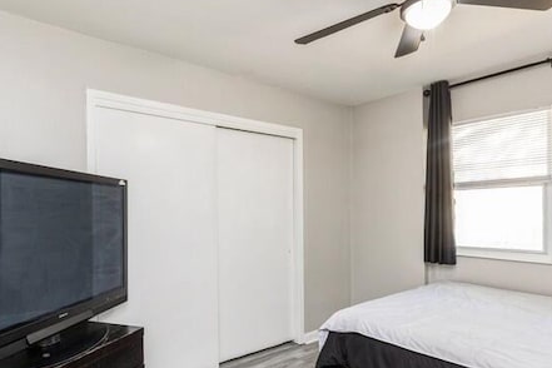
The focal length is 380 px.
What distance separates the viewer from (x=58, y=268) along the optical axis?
5.91 ft

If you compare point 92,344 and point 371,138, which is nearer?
point 92,344

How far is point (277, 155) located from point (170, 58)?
132 cm

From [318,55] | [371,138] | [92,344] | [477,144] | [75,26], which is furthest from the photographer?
[371,138]

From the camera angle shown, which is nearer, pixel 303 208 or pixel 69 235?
pixel 69 235

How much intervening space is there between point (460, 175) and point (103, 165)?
9.81ft

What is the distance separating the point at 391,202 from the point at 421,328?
6.21 ft

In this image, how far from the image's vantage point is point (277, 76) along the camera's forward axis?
330 centimetres

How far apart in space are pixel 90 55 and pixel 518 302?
334 centimetres

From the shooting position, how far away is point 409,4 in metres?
1.67

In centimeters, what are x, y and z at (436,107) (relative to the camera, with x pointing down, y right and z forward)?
(-69, 143, 349)

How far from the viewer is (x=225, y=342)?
320 cm

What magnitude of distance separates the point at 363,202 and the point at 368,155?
501mm

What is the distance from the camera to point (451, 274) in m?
3.46

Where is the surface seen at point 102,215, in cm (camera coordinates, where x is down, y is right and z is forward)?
(19, -102, 216)

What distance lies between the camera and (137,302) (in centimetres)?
259

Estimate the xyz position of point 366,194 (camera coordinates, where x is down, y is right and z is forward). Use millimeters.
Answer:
(119, 964, 4118)

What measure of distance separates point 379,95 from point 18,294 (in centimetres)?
346

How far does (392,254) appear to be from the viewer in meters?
3.84

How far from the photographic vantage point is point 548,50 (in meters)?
2.92

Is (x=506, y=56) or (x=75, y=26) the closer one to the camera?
(x=75, y=26)

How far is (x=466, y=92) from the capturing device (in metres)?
3.46

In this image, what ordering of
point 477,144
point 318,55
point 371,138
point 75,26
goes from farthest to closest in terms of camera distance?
point 371,138 → point 477,144 → point 318,55 → point 75,26
